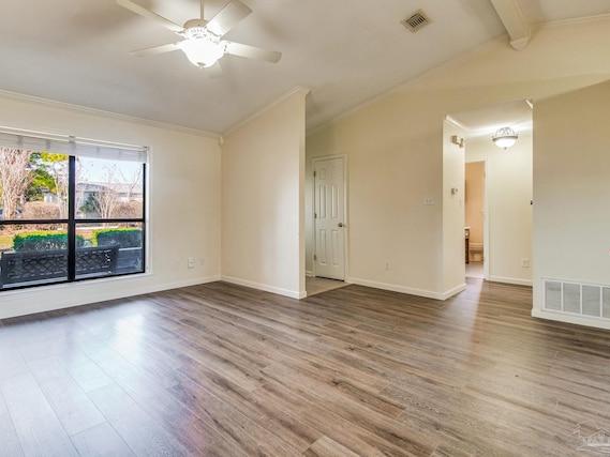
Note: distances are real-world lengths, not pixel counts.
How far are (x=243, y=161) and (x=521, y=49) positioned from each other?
383 centimetres

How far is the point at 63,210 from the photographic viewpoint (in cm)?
392

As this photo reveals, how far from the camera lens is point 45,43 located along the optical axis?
8.99ft

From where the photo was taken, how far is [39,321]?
3343mm

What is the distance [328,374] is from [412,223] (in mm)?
2892

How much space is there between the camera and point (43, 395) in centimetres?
199

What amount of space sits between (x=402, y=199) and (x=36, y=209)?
15.6ft

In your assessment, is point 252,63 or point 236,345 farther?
point 252,63

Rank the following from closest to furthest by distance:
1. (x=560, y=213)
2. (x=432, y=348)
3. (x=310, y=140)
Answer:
(x=432, y=348) → (x=560, y=213) → (x=310, y=140)

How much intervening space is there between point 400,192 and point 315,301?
2.01m

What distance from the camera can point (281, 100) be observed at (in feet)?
14.7

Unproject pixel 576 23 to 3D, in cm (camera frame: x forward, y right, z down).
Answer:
(342, 278, -211)

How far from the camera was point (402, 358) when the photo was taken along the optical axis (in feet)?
8.56

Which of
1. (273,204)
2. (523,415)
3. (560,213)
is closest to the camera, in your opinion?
(523,415)

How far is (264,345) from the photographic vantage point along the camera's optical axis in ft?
9.27

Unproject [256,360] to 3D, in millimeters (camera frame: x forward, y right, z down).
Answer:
(2534, -389, 1051)

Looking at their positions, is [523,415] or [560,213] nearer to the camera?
[523,415]

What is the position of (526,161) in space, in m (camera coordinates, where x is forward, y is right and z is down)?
(5.18, 3.47, -1.06)

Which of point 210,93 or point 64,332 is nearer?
point 64,332

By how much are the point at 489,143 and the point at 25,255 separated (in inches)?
272

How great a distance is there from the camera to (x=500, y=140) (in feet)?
15.9

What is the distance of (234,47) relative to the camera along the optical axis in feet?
8.27

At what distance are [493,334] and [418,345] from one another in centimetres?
85
